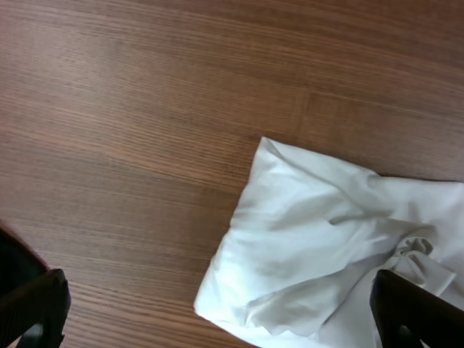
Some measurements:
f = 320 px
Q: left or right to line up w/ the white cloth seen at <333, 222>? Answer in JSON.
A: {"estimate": "right"}
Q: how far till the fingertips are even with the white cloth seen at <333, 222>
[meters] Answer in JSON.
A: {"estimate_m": 0.173}
